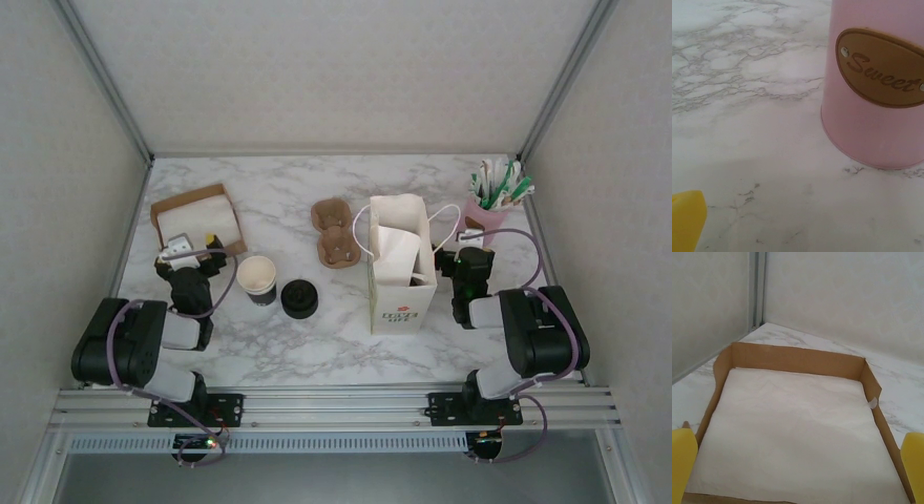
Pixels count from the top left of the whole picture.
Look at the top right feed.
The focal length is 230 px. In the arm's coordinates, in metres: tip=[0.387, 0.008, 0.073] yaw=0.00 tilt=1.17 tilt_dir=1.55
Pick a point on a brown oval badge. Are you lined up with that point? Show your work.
Brown oval badge: at (891, 67)
Spot straight below the gripper: (813, 240)
Offset right in the picture ≈ 0.034 m
Offset up in the picture ≈ 0.051 m
Picture right, in the arm's axes = (cos(yaw), sin(yaw)) = (cos(0.00), sin(0.00)) = (1.000, 0.000)
Picture up, in the arm's axes = (-sin(yaw), cos(yaw)) = (0.000, 1.000)
Move = offset right × picture right + offset up × picture up = 0.034 × (1.000, 0.000) + 0.051 × (0.000, 1.000) = (0.034, 0.051) m
Goal = tip + move = (0.387, 0.008) + (0.034, 0.051) = (0.421, 0.059) m
Length of the move = √(0.034² + 0.051²) = 0.061 m
Lined up (within 0.02 m)? 0.061 ≥ 0.02, so no
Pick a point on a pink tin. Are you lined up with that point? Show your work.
Pink tin: at (889, 134)
Spot straight below the gripper: (813, 240)
Offset right in the picture ≈ 0.045 m
Offset up in the picture ≈ 0.049 m
Picture right, in the arm's axes = (cos(yaw), sin(yaw)) = (cos(0.00), sin(0.00)) = (1.000, 0.000)
Picture up, in the arm's axes = (-sin(yaw), cos(yaw)) = (0.000, 1.000)
Move = offset right × picture right + offset up × picture up = 0.045 × (1.000, 0.000) + 0.049 × (0.000, 1.000) = (0.045, 0.049) m
Goal = tip + move = (0.387, 0.008) + (0.045, 0.049) = (0.432, 0.057) m
Length of the move = √(0.045² + 0.049²) = 0.067 m
Lined up (within 0.02 m)? 0.067 ≥ 0.02, so no
